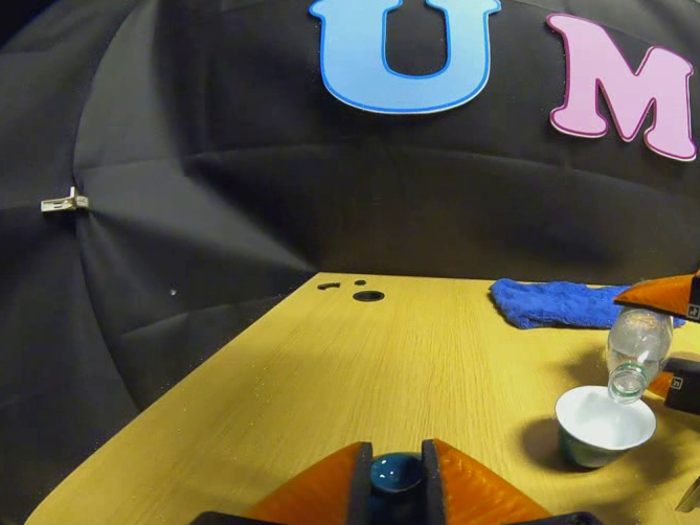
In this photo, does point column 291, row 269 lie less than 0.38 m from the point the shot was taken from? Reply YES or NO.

NO

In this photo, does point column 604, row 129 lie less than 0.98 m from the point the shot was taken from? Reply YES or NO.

YES

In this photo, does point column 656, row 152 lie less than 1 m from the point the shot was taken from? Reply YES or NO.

YES

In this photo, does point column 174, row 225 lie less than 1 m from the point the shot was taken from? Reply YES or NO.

YES

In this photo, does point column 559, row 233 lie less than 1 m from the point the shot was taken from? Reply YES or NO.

YES

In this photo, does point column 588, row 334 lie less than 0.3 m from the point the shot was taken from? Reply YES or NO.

NO

